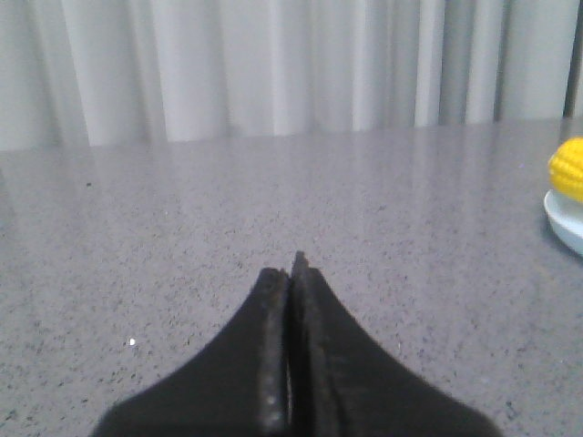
Give me the range from the camera to the spot at (264,297). A rough figure will do.
Answer: 0.10 m.
distance from camera to the corn near (568,168)? A rough figure will do.
Answer: 0.36 m.
Work out how far the spot at (441,273) is from the camera's viewpoint. A rough figure will do.
Answer: 0.31 m.
